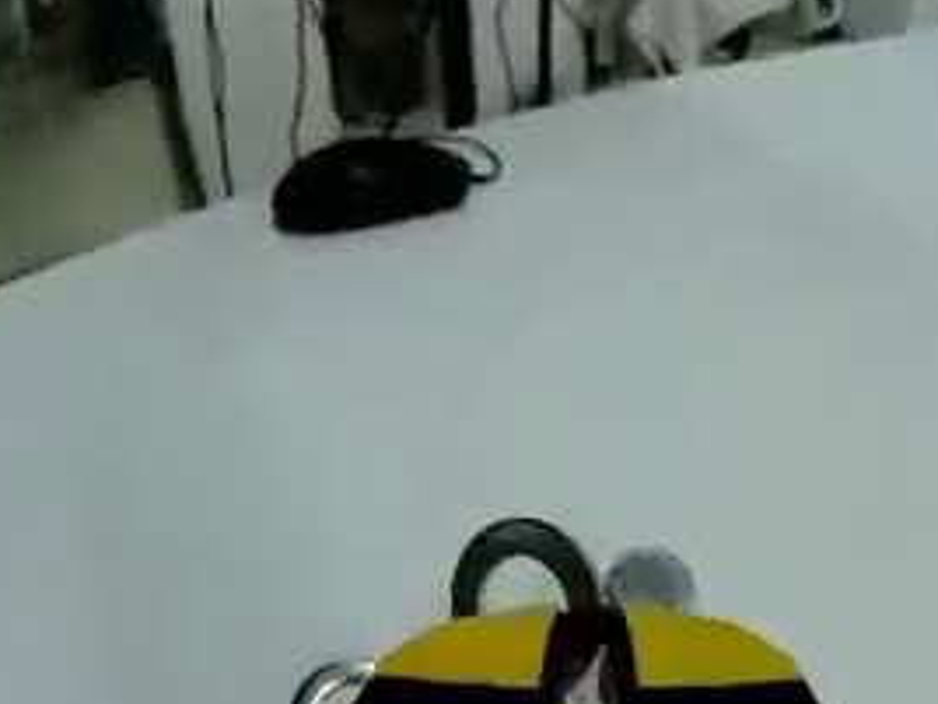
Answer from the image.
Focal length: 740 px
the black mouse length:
11.2 centimeters.
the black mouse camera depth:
39.3 centimeters.
